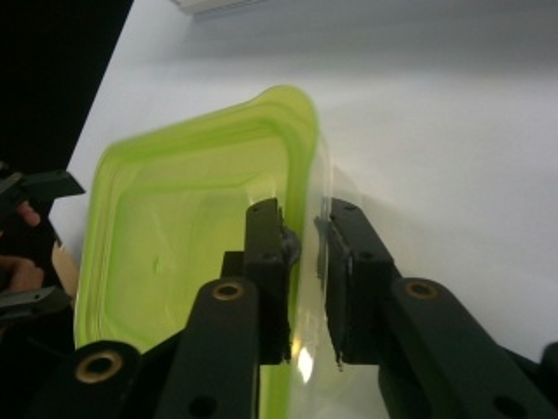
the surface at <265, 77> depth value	222 mm
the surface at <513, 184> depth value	117 mm
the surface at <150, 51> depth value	369 mm
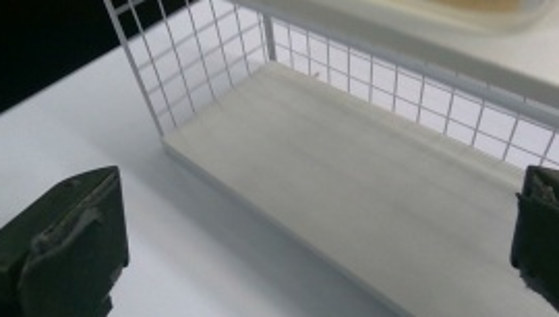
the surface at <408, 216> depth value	327 mm
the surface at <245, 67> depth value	496 mm
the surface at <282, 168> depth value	376 mm
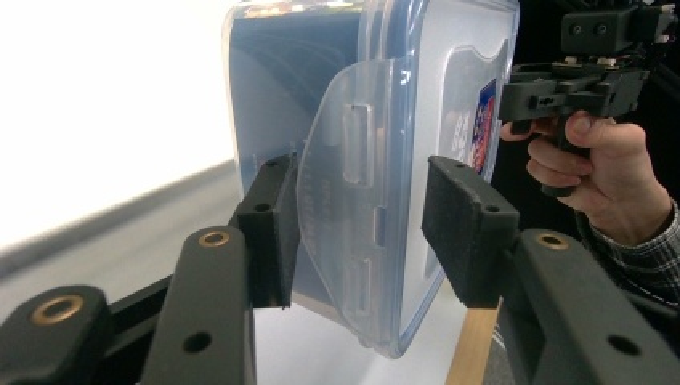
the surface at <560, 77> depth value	271 mm
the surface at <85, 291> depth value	62 mm
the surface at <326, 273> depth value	154 mm
